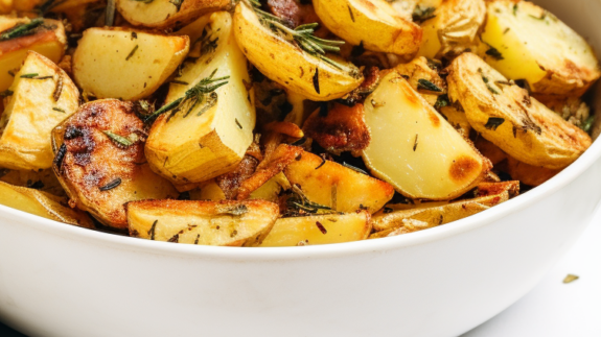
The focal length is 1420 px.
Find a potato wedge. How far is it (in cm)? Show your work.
Location: (206, 113)
Edges: (182, 183), (229, 15)
Size in pixels = √((229 - 182)² + (183 - 15)²) = 174 px
Real size ≈ 5.4 cm
Depth = focal length × real size / size in pixels = 1420 × 5.4 / 174 = 44.1 cm
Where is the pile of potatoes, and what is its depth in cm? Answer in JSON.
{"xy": [238, 78], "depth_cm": 45.5}
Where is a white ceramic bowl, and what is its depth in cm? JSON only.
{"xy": [227, 282], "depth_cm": 40.9}
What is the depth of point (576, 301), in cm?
51.1
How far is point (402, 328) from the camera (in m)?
0.44
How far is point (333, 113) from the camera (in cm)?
46.2
